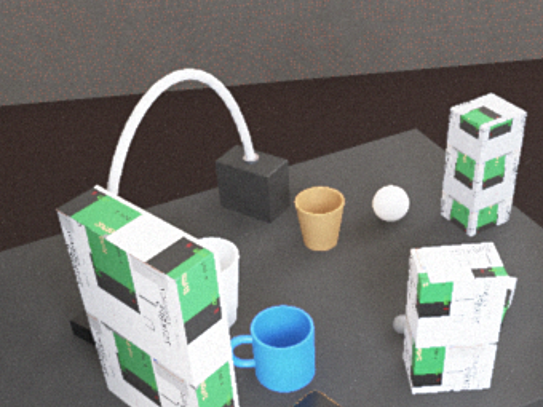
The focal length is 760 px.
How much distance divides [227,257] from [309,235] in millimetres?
176

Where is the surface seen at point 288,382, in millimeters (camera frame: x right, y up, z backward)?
(21, -230, -968)

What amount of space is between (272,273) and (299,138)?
181.4cm

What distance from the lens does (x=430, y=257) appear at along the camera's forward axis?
2.937ft

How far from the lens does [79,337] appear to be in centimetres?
107.8

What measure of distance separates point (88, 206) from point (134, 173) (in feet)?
6.639

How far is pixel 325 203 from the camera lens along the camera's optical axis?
1229mm

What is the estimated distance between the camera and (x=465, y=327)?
903 mm

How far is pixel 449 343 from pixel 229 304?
30.5 cm

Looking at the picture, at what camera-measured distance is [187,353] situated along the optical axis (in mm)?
774

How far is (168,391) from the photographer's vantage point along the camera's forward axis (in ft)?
2.816

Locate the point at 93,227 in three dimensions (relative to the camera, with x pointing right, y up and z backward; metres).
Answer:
(-0.188, -0.025, -0.793)

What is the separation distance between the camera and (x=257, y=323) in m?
0.987

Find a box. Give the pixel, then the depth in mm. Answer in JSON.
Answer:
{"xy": [157, 320], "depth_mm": 785}

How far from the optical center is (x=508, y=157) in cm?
116.7
